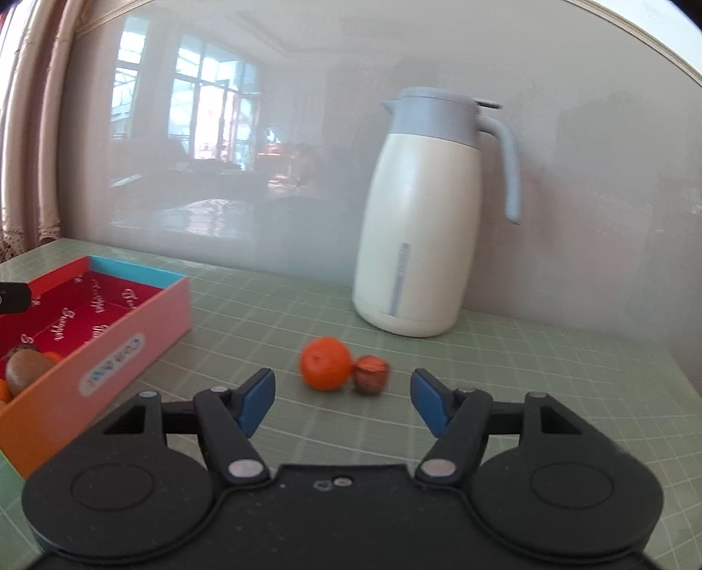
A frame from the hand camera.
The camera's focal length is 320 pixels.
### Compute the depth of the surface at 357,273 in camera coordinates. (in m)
0.37 m

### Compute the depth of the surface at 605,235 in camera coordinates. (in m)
0.36 m

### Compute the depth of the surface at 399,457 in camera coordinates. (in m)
0.19 m

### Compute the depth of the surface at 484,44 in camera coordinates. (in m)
0.31 m

